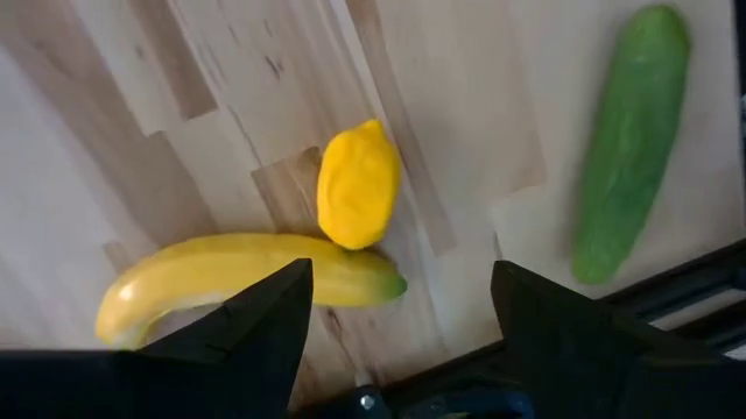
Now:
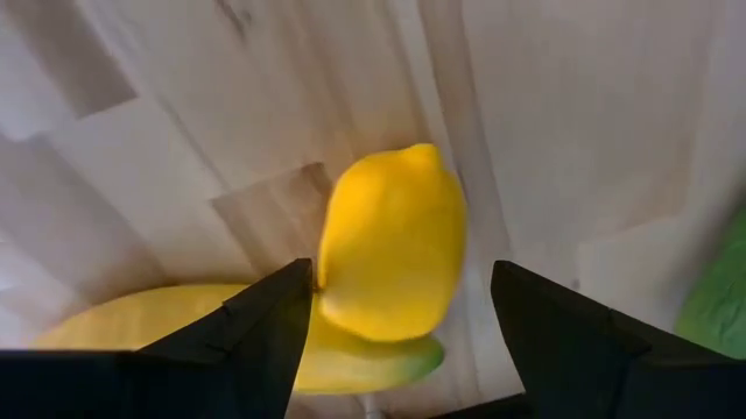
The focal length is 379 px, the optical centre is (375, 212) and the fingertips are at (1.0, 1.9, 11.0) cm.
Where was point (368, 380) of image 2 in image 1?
[352, 288]
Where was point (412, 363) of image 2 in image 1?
[381, 281]
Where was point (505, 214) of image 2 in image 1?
[434, 181]
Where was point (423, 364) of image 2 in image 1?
[388, 282]
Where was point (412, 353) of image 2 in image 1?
[378, 270]
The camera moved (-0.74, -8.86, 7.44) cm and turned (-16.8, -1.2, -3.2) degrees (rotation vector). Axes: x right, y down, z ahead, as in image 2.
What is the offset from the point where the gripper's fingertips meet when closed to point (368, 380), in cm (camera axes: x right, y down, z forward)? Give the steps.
Match in image 1: (352, 288)
Lens distortion: small
With the camera's turn undone = (352, 288) rotated by (16.8, 1.2, 3.2) degrees = (359, 175)
Disparity in y = 175 − 380 = -205 px
Pixels from centre = 175 − 212 = -37 px
Depth = (focal length × move down − pixels from centre × move ahead) / disparity = (379 × (-8.86) − (-37) × 7.44) / (-205) = (-3357.94 − (-275.28)) / (-205) = -3082.66 / (-205) = 15.0 cm
Right of the camera = (x − centre x) × depth / focal length = (368 − 375) × 15.0 / 379 = -0.3 cm
Down from the camera = (y − centre y) × depth / focal length = (380 − 212) × 15.0 / 379 = 6.6 cm
Offset = (right, down, depth) − fingertips = (-0.3, 6.6, 15.0) − (1.0, 1.9, 11.0) = (-1.3, 4.7, 4.0) cm
Is that point where the fingertips would close? no
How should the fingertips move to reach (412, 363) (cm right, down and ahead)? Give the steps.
Match in image 1: (381, 281)
Lens distortion: small
With the camera's turn undone = (381, 281) rotated by (16.8, 1.2, 3.2) degrees = (388, 169)
Disparity in y = 169 − 363 = -194 px
Pixels from centre = 169 − 212 = -43 px
Depth = (focal length × move down − pixels from centre × move ahead) / disparity = (379 × (-8.86) − (-43) × 7.44) / (-194) = (-3357.94 − (-319.92)) / (-194) = -3038.02 / (-194) = 15.7 cm
Right of the camera = (x − centre x) × depth / focal length = (412 − 375) × 15.7 / 379 = 1.5 cm
Down from the camera = (y − centre y) × depth / focal length = (363 − 212) × 15.7 / 379 = 6.3 cm
Offset = (right, down, depth) − fingertips = (1.5, 6.3, 15.7) − (1.0, 1.9, 11.0) = (0.5, 4.4, 4.7) cm
Is that point where the fingertips would close? no
